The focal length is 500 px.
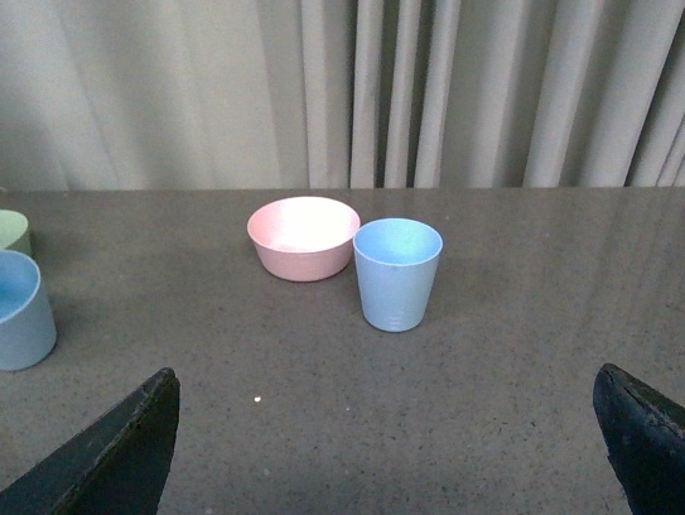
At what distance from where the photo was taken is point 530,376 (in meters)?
0.409

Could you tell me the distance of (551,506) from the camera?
0.314m

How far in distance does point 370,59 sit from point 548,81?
0.773 ft

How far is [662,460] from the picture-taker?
3.14 inches

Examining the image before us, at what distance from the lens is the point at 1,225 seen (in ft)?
1.903

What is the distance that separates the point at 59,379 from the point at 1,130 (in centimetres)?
45.8

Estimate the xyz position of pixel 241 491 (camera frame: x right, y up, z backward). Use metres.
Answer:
(-0.066, -0.154, -0.326)

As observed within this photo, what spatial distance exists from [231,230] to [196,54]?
0.728 feet

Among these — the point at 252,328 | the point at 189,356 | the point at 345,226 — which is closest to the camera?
the point at 189,356

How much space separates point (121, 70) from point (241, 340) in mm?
411

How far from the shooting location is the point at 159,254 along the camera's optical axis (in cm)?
57.3

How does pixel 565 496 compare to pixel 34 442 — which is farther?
pixel 34 442

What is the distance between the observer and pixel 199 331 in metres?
0.459

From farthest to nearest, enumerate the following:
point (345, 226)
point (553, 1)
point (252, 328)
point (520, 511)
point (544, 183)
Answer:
point (544, 183)
point (553, 1)
point (345, 226)
point (252, 328)
point (520, 511)

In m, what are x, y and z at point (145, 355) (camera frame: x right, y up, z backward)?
(-0.171, -0.085, -0.435)

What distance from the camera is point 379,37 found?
1.932ft

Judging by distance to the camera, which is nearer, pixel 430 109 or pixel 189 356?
pixel 189 356

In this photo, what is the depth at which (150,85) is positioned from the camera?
2.146ft

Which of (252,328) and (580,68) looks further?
(580,68)

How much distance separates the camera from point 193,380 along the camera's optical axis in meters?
0.408

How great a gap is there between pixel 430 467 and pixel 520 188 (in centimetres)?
49.0

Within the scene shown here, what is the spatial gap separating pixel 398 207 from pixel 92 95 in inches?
16.53

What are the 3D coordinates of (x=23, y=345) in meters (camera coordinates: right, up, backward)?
(-0.265, -0.073, -0.412)
